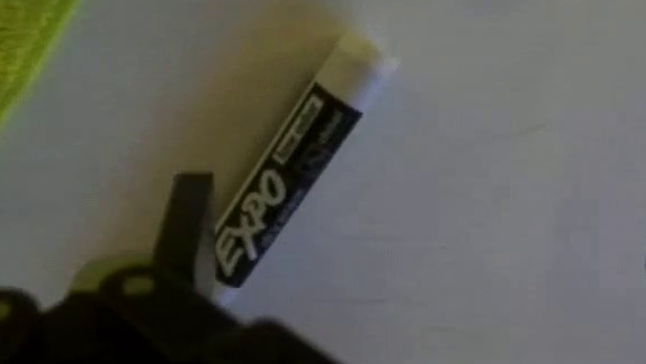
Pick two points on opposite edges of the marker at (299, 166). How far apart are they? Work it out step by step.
Physical size: about 1.8 cm
Edge pixels: (268, 144), (317, 179)
Size in pixels = sqrt((317 - 268)^2 + (179 - 144)^2) = 60 px
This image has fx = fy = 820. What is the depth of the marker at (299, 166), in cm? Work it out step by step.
Distance from the camera = focal length * physical size / size in pixels = 820 * 1.8 / 60 = 24.6 cm
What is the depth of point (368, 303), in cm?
27.4
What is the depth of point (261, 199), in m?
0.241
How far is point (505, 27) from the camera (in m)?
0.251
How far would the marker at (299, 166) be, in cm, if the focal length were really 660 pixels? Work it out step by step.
Distance from the camera = focal length * physical size / size in pixels = 660 * 1.8 / 60 = 19.8 cm
